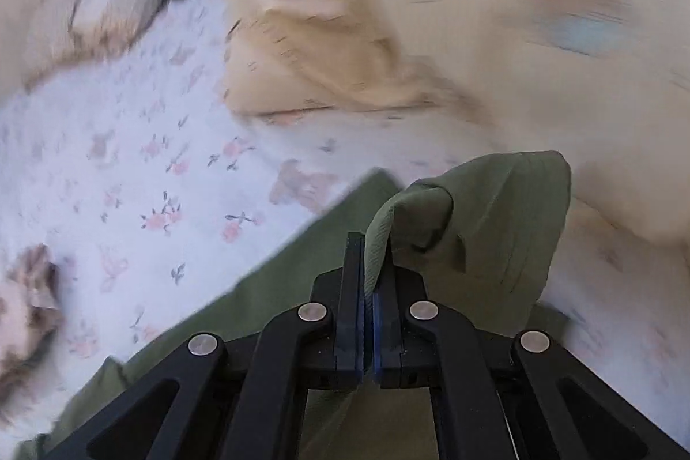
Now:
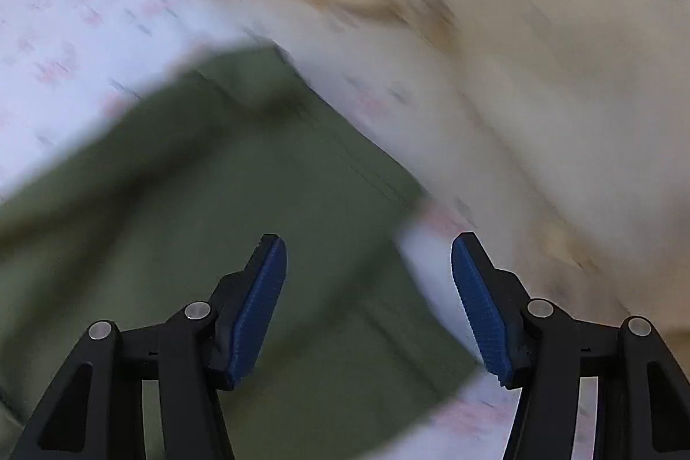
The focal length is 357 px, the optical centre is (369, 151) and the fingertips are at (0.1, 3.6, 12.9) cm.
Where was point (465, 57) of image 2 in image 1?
[491, 123]
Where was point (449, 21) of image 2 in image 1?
[474, 104]
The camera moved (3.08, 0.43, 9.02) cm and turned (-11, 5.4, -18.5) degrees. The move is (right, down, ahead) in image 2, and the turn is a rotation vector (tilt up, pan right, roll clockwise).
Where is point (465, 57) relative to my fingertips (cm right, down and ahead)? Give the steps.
In image 1: (491, 123)
Lens distortion: too large to triangulate
Estimated depth ≈ 16.0 cm
Right of the camera ≈ 4.5 cm
Down from the camera ≈ -4.4 cm
Offset = (right, down, depth) - fingertips = (4.5, -4.4, 16.0) - (0.1, 3.6, 12.9) = (4.4, -8.0, 3.1) cm
Between the fingers? no
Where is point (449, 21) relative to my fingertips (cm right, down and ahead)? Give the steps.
In image 1: (474, 104)
Lens distortion: too large to triangulate
Estimated depth ≈ 15.6 cm
Right of the camera ≈ 3.7 cm
Down from the camera ≈ -6.1 cm
Offset = (right, down, depth) - fingertips = (3.7, -6.1, 15.6) - (0.1, 3.6, 12.9) = (3.6, -9.7, 2.7) cm
Between the fingers? no
